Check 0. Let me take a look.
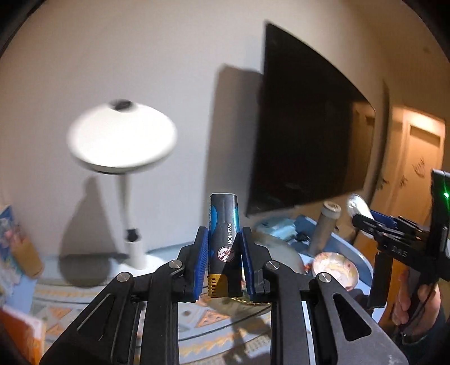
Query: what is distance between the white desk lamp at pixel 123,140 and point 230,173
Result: approx. 36cm
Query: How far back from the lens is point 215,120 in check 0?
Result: approx. 43cm
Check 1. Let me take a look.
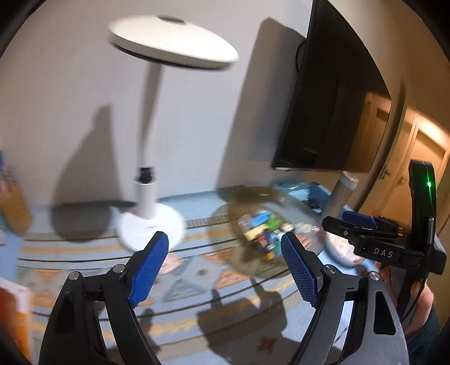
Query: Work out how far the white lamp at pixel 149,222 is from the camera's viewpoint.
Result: approx. 37cm
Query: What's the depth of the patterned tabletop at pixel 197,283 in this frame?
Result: approx. 29cm
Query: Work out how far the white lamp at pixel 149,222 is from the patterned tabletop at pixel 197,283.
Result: approx. 18cm
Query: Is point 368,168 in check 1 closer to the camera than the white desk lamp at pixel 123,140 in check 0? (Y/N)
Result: N
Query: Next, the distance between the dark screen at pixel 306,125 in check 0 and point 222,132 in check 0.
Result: approx. 25cm
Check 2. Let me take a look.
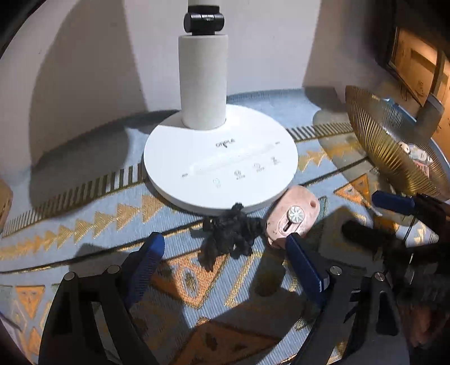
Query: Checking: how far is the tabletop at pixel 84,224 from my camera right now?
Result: approx. 12cm
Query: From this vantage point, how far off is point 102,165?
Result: approx. 16cm
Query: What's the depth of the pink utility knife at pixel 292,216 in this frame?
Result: approx. 13cm
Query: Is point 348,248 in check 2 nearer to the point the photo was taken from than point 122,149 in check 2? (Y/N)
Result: Y
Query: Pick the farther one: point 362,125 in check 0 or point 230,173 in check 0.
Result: point 362,125 in check 0
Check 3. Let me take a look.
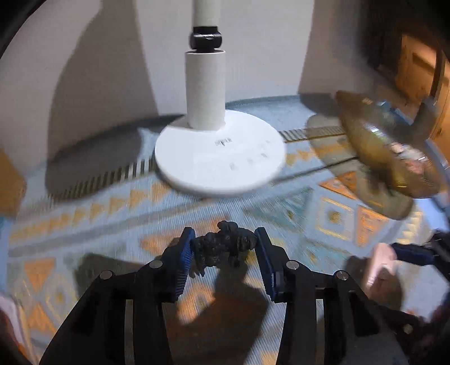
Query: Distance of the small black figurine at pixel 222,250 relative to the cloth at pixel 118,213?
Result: approx. 11cm
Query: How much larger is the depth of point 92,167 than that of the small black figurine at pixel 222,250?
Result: approx. 8cm
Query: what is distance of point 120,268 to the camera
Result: approx. 12cm
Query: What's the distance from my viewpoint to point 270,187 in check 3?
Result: approx. 18cm
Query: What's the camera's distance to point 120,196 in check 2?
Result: approx. 14cm
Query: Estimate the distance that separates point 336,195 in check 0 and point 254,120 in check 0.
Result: approx. 53cm
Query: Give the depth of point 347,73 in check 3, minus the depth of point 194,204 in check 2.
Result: 15cm
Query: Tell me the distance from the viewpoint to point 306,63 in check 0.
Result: approx. 38cm
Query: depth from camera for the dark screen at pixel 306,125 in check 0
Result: approx. 45cm
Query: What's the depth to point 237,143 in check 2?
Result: approx. 16cm
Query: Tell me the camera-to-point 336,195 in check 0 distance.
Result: approx. 68cm
